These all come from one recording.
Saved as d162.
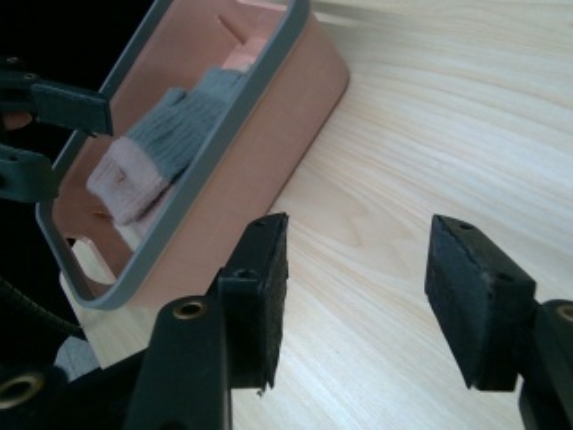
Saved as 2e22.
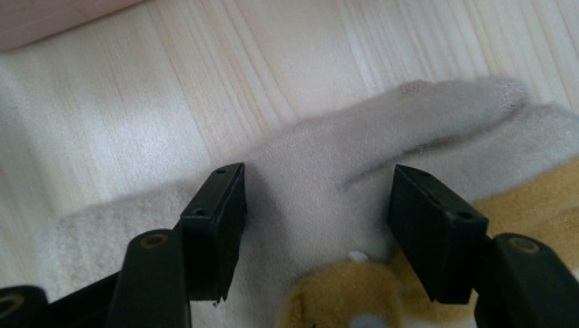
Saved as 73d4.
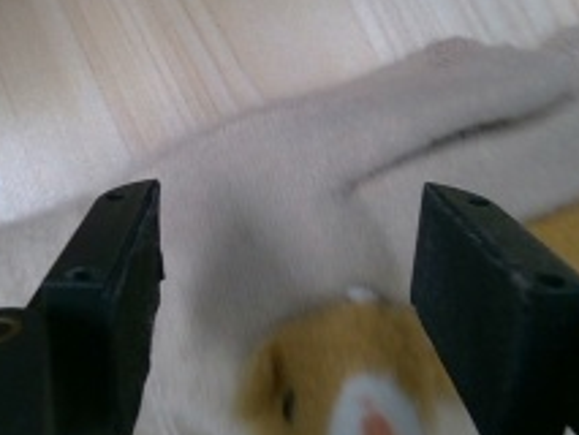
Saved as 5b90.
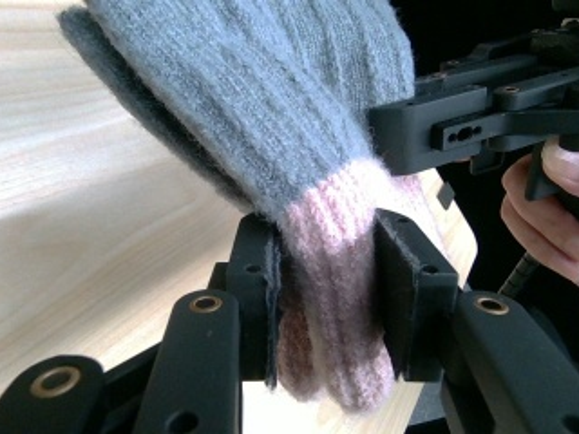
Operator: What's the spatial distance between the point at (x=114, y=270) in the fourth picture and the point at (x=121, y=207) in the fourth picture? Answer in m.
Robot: The distance is about 0.035m.
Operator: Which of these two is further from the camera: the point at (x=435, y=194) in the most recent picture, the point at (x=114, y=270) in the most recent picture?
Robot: I'd go with the point at (x=435, y=194) in the most recent picture.
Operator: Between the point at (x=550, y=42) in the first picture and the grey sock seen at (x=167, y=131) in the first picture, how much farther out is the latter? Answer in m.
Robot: Just about 0.092m.
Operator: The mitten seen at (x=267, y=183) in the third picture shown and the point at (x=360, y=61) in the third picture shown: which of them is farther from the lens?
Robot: The farther one is the point at (x=360, y=61) in the third picture shown.
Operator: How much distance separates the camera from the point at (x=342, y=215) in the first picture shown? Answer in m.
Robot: Maybe 0.279m.
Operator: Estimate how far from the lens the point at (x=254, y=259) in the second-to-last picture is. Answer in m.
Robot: It's roughly 0.129m from the lens.
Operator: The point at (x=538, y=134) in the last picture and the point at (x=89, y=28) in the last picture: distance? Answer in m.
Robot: My estimate is 0.136m.
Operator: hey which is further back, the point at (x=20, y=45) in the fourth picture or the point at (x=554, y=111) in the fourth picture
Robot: The point at (x=20, y=45) in the fourth picture, by depth.
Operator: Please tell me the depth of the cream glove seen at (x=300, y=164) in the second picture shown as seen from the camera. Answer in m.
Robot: Estimated at 0.102m.
